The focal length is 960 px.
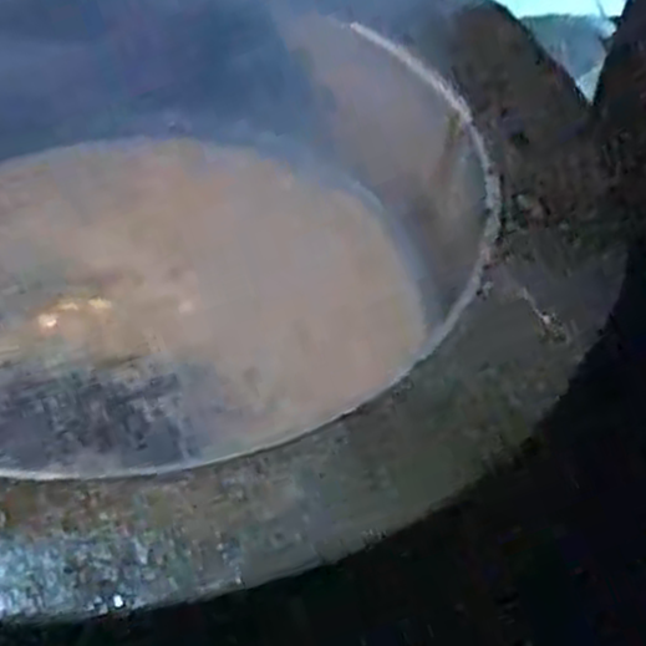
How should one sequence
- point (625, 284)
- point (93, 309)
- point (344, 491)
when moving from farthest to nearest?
1. point (93, 309)
2. point (625, 284)
3. point (344, 491)

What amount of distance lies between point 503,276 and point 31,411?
1.877 feet

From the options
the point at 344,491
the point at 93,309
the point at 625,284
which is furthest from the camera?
the point at 93,309

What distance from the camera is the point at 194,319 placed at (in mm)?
1238

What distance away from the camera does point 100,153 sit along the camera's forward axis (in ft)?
4.78

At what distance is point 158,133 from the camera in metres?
1.55

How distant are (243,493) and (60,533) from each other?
152 mm

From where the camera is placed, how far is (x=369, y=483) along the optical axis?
79.3 centimetres

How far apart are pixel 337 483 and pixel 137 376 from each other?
0.47m

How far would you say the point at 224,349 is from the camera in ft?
4.01

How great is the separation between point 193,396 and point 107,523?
0.43 meters

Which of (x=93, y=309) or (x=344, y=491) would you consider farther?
(x=93, y=309)

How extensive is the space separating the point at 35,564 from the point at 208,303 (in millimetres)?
602

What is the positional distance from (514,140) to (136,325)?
0.51 meters

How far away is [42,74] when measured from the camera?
146.2 cm

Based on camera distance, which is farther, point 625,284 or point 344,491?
point 625,284

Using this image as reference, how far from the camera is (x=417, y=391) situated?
86.2 centimetres

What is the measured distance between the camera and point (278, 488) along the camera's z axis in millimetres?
785

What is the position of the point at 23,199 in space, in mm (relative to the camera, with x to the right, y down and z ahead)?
(-418, -168, 1355)

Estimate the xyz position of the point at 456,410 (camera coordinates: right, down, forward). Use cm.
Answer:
(11.3, 7.7, 83.5)

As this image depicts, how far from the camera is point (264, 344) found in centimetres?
123.1

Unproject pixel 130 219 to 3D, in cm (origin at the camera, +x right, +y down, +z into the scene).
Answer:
(-26.6, -13.8, 134.9)
